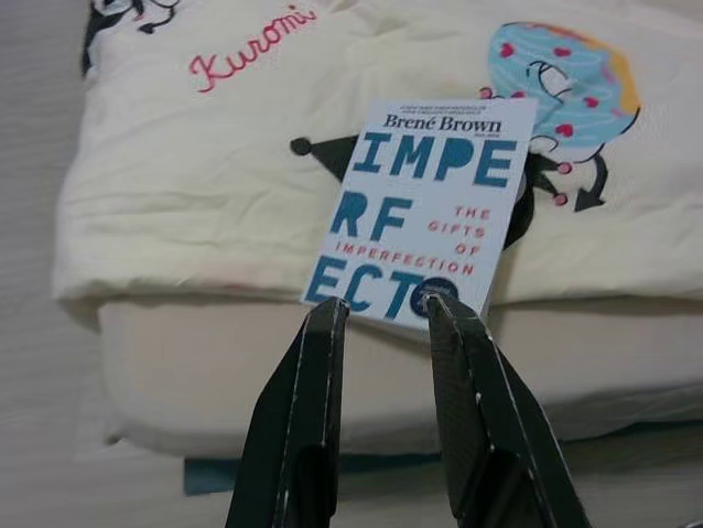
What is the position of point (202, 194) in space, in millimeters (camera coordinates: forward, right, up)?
(374, -125, 59)

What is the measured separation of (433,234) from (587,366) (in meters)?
0.152

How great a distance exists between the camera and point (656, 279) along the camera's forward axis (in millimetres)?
319

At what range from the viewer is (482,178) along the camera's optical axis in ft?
1.087

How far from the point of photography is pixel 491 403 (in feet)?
0.232

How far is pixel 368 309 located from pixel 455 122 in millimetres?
165

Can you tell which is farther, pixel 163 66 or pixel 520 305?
pixel 163 66

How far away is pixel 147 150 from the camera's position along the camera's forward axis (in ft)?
1.290

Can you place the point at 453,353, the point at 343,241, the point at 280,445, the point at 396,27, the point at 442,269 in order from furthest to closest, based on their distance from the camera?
the point at 396,27, the point at 343,241, the point at 442,269, the point at 453,353, the point at 280,445

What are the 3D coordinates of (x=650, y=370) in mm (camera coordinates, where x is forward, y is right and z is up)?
(326, 220, -79)

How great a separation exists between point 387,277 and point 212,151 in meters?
0.190

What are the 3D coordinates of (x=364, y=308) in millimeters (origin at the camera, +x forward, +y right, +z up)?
(323, 9, -31)

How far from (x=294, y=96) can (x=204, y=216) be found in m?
0.135

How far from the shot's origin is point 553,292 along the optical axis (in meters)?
0.337

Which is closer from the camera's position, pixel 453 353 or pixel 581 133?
pixel 453 353

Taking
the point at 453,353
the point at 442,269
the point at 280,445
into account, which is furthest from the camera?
the point at 442,269

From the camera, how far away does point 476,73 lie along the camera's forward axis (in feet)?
1.250

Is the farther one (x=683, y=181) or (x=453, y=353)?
(x=683, y=181)

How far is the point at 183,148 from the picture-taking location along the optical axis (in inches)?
15.30

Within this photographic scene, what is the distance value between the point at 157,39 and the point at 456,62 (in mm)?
298

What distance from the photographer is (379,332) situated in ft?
1.176

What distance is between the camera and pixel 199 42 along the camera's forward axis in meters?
0.433

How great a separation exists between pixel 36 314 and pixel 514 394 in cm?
101.6
